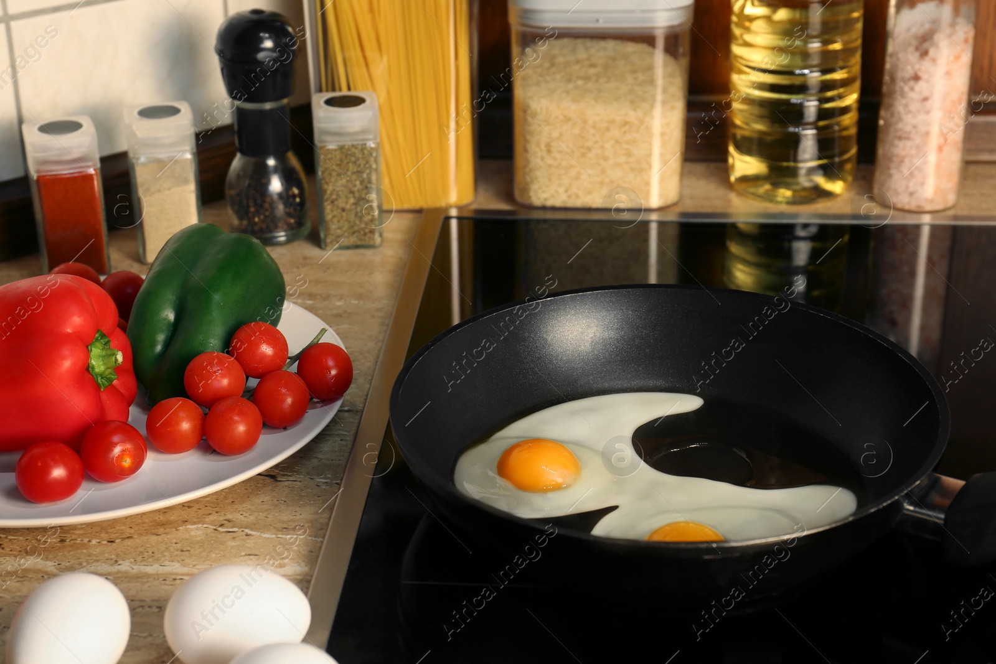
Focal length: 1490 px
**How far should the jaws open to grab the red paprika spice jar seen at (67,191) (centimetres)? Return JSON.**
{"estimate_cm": 4.5}

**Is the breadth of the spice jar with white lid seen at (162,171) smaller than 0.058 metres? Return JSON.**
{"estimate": true}

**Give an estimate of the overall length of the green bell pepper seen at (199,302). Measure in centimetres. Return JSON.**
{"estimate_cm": 10.4}

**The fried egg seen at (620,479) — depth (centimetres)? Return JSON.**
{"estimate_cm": 77.9}

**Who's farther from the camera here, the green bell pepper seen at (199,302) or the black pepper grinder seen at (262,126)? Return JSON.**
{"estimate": "black pepper grinder"}

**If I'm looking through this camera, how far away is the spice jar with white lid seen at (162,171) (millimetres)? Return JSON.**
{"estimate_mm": 1013}

